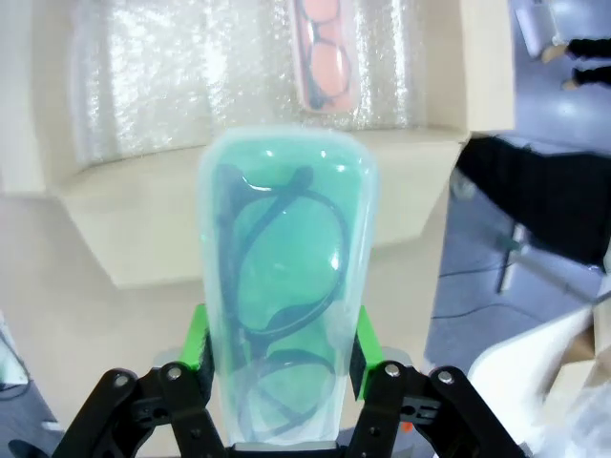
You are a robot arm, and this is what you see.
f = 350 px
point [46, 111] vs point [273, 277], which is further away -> point [46, 111]
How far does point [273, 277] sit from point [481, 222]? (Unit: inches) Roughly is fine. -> about 67 inches
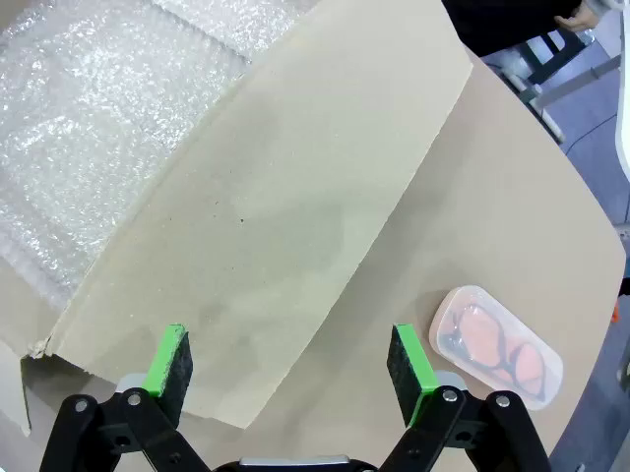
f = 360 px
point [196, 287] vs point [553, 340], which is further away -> point [553, 340]
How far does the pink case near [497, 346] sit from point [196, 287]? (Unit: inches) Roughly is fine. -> about 10 inches
